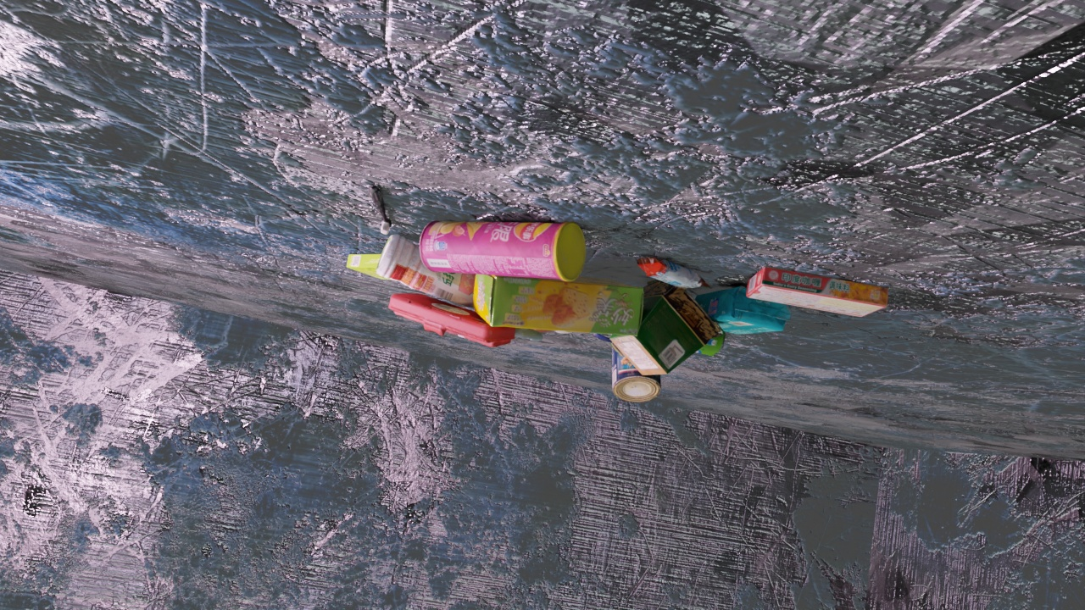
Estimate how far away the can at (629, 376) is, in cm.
121.8
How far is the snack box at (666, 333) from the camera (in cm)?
112.7
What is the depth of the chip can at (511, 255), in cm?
97.9
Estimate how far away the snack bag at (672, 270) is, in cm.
103.1
